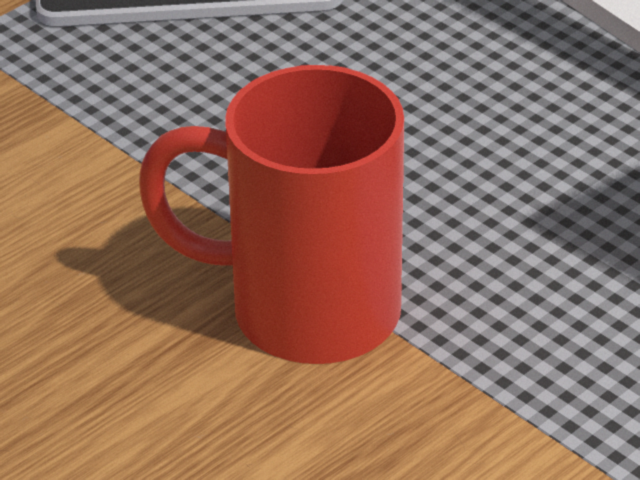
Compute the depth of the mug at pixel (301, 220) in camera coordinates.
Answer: 31.3 inches
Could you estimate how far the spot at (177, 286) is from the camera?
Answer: 34.5 inches
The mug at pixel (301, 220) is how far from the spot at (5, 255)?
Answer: 6.2 inches
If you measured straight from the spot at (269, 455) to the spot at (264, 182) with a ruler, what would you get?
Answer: 4.0 inches
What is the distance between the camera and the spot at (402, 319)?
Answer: 33.9 inches
